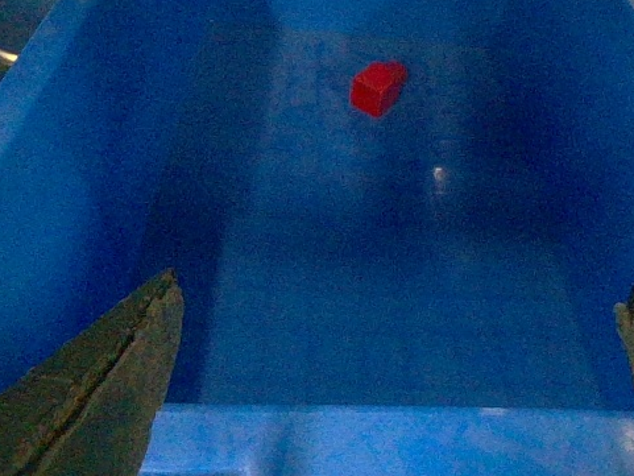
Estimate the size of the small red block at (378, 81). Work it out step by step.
True size ≈ 5.5 cm
Opposite edges: (363, 112), (389, 61)
Apparent size = √((389 - 363)² + (112 - 61)²) = 57 px
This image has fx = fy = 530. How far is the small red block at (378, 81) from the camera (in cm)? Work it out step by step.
Depth = focal length · true size / apparent size = 530 · 5.5 / 57 = 51.1 cm
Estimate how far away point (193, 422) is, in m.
0.141
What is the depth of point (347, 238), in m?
0.404
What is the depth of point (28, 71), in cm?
23.1
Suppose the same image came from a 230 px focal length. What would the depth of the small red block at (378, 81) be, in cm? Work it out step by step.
Depth = focal length · true size / apparent size = 230 · 5.5 / 57 = 22.2 cm
